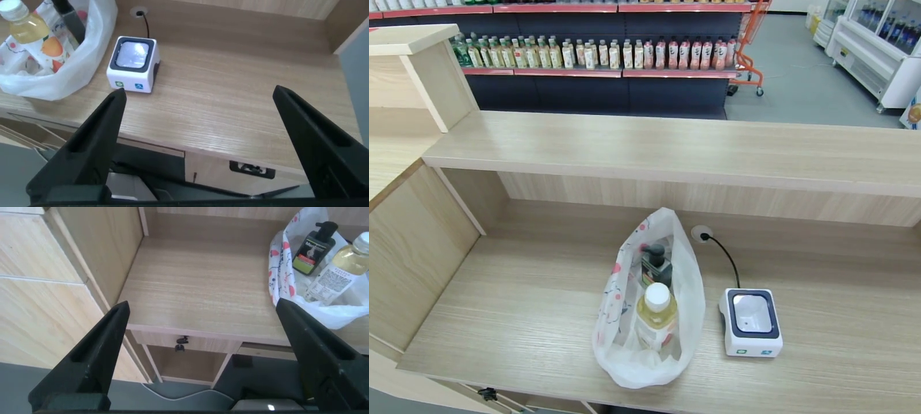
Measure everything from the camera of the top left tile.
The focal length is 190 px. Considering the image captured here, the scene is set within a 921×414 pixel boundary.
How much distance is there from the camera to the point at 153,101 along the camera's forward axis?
412mm

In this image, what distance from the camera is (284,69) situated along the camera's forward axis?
0.478 m

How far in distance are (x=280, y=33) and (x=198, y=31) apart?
0.243m

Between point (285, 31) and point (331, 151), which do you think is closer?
point (331, 151)

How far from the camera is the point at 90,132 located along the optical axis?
88 millimetres

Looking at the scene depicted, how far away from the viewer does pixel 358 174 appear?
64mm

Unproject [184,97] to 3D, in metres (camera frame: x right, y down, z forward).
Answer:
(0.001, -0.010, 0.420)

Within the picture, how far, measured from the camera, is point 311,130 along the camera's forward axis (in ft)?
0.283

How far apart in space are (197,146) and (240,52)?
28.3 centimetres

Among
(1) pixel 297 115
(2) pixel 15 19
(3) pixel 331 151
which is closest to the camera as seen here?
(3) pixel 331 151

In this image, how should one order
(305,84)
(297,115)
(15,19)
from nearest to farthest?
(297,115)
(15,19)
(305,84)

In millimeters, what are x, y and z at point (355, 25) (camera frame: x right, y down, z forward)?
(404, -182, 440)

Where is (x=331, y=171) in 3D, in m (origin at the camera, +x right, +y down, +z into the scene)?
(0.059, 0.028, 0.074)

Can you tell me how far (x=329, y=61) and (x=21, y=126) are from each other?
121.0cm

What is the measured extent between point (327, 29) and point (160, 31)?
0.478 meters

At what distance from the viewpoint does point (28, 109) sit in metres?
0.395

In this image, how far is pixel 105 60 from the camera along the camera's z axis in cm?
46.9

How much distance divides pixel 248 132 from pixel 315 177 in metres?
0.317

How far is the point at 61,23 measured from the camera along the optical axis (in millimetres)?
512

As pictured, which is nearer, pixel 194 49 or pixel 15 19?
pixel 15 19

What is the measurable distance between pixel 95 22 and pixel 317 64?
57.1cm

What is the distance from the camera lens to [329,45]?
0.517m

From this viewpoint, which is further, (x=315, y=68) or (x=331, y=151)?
(x=315, y=68)
